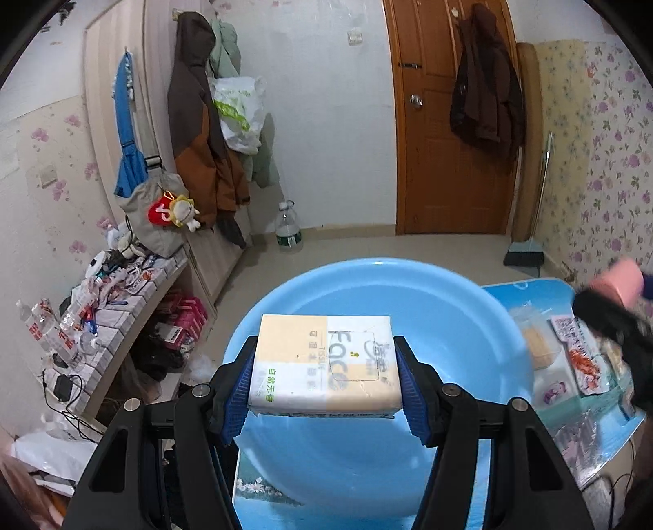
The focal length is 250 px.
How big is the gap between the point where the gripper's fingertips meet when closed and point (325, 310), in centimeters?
13.9

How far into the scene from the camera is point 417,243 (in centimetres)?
154.9

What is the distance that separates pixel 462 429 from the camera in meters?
0.054

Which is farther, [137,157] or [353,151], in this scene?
[353,151]

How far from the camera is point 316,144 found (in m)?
1.332

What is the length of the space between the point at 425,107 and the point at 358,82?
1.346ft

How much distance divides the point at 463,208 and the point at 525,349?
162.1 centimetres

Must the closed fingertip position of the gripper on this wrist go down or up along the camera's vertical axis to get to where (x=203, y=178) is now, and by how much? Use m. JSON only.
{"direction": "up", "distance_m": 0.396}

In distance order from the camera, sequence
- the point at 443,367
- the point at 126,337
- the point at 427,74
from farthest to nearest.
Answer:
1. the point at 427,74
2. the point at 126,337
3. the point at 443,367

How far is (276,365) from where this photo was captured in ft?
0.310

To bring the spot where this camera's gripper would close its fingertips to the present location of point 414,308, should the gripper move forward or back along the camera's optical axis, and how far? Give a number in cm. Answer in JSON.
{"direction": "forward", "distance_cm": 13.3}

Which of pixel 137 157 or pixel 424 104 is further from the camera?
pixel 424 104

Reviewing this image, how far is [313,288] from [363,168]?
134.1 cm

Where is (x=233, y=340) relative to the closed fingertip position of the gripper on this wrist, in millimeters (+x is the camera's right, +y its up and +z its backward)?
(-79, -21, -72)

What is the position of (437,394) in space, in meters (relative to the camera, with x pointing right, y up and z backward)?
(0.037, -0.040, -0.072)

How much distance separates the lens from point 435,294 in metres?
0.248

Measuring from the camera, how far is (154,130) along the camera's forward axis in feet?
2.083

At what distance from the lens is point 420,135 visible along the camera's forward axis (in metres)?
1.240

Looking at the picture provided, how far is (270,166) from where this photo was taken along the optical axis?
122.2 centimetres

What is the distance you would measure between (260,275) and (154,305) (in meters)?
0.744

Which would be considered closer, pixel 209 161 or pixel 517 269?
pixel 209 161

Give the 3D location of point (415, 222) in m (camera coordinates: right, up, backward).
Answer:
(0.601, 0.361, -1.581)

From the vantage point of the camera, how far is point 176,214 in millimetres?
723

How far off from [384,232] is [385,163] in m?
0.467

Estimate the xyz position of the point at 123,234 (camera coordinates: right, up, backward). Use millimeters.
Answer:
(-862, 178, -806)

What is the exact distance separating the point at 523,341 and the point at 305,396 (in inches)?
7.36

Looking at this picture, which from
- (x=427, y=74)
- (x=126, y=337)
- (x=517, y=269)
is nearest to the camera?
(x=126, y=337)
